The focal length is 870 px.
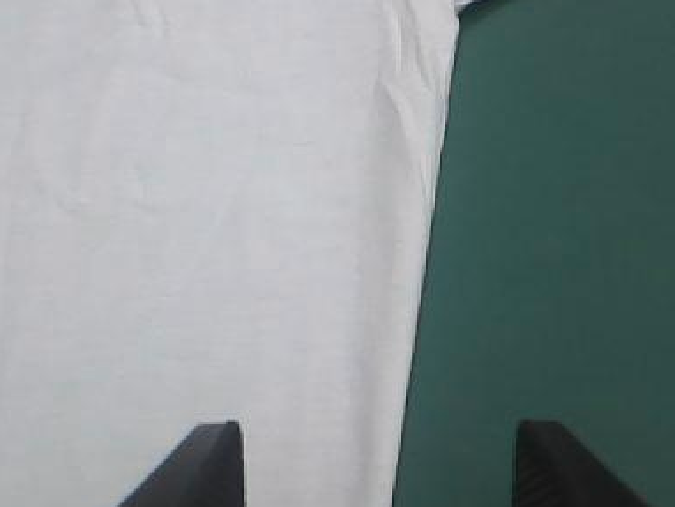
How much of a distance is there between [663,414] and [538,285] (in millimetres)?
54

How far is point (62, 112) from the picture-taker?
0.331 meters

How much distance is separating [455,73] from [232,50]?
8.4 cm

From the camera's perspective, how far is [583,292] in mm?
278

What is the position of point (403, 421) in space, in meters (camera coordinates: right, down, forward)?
(0.021, 0.052, 0.271)

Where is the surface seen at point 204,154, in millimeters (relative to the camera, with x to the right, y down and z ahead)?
(-48, -36, 315)

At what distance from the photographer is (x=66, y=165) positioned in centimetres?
32.2

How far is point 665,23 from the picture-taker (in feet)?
1.017

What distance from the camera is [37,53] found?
0.343 m

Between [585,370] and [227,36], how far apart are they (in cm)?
18.0

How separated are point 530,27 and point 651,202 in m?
0.080

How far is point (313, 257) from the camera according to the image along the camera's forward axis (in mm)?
290

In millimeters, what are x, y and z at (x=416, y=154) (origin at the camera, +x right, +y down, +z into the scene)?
(27, -34, 298)

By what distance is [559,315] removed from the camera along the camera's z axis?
276mm

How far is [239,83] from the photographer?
32.5cm

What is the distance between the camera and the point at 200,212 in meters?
0.305

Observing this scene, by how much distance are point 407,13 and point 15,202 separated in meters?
0.158

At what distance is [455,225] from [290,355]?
7.1cm
